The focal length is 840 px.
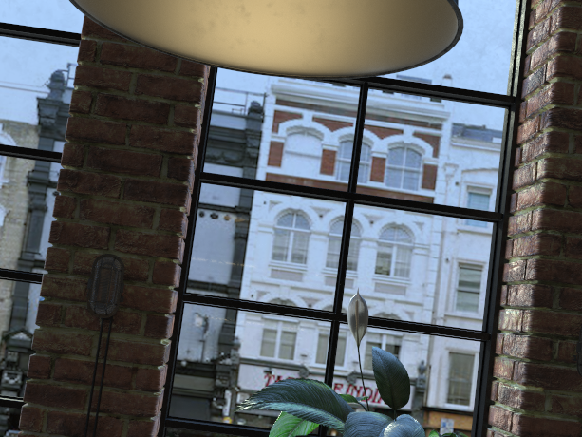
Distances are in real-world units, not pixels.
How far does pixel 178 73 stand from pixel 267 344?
30.8 inches

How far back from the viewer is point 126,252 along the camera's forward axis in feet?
6.68

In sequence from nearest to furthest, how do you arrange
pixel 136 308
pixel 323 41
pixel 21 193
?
pixel 323 41
pixel 136 308
pixel 21 193

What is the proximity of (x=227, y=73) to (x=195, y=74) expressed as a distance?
314mm

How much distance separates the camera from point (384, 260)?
2.38 meters

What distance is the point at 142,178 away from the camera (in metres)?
2.07

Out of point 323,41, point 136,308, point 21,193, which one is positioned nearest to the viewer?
point 323,41

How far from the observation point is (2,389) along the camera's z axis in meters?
2.25

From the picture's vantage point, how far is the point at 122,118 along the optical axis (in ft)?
6.79

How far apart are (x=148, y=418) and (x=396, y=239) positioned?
0.86 meters

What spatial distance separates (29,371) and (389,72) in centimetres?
120

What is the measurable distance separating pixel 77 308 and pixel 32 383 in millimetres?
206

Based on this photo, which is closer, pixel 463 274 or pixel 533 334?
pixel 533 334

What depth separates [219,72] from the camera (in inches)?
94.5

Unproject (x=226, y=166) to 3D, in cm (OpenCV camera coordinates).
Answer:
(-18, -15, 237)

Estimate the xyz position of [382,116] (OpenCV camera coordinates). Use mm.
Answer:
(262, -295, 2429)

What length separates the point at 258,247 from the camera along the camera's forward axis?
2356 millimetres

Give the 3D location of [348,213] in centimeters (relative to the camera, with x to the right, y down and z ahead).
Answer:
(16, -1, 236)

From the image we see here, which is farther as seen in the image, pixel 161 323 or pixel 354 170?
pixel 354 170

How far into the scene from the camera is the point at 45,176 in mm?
2325

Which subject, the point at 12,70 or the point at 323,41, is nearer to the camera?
the point at 323,41

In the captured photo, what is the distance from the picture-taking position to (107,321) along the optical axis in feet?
6.60

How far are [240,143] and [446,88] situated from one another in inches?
24.1
